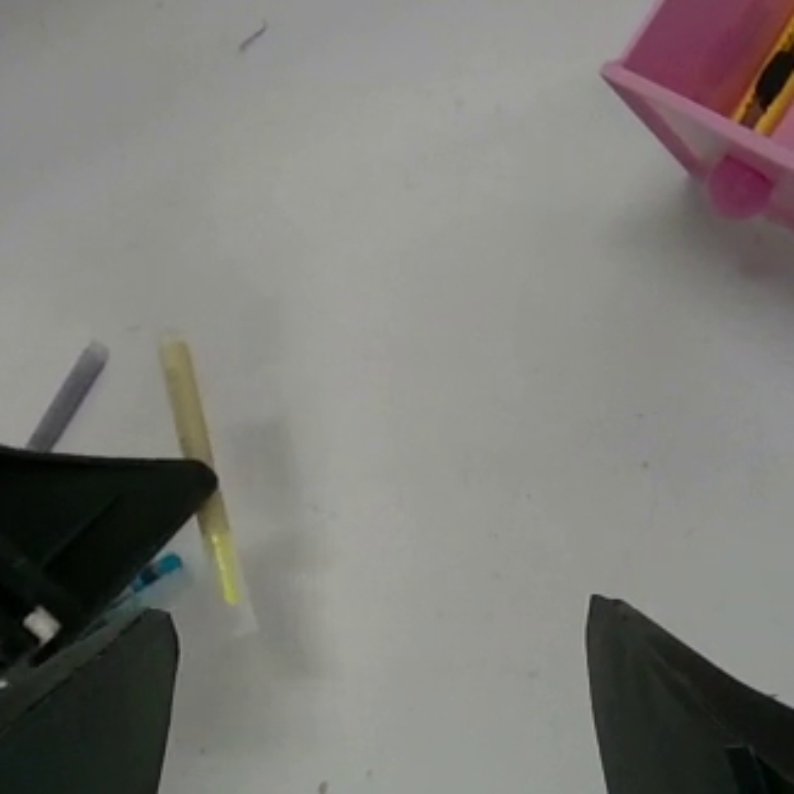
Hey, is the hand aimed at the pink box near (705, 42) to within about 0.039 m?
No

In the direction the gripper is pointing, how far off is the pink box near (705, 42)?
0.210 m

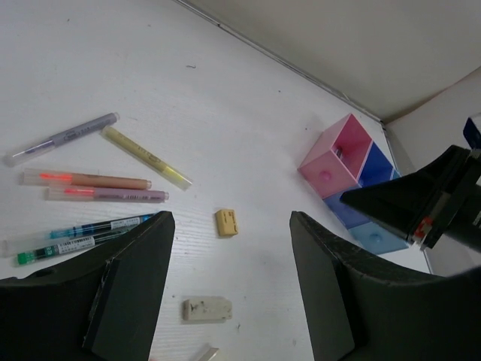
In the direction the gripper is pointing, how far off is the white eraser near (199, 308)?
0.011 m

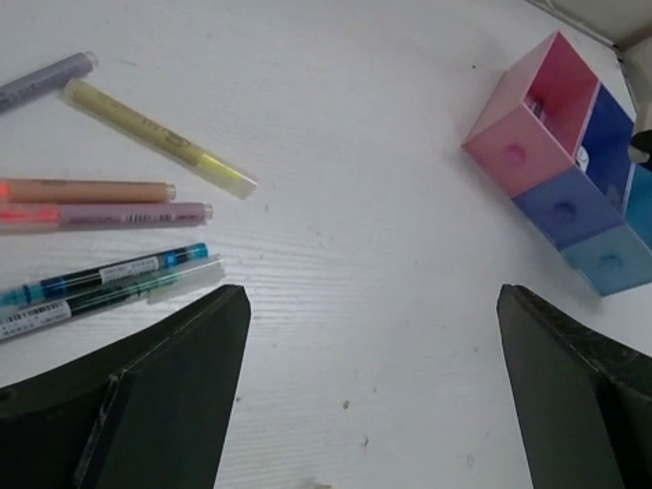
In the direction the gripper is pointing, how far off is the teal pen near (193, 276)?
0.092 m

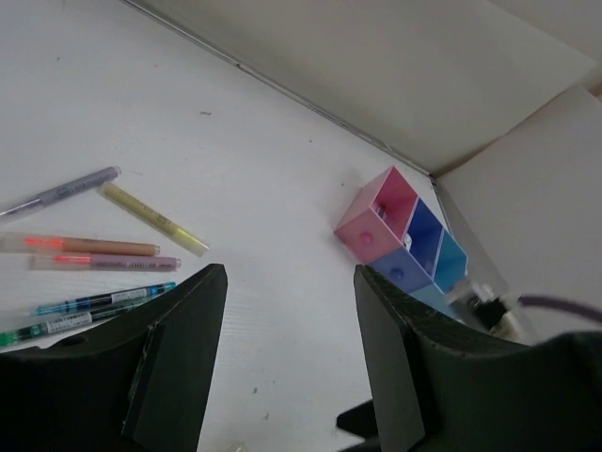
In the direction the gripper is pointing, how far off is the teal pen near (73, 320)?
0.041 m

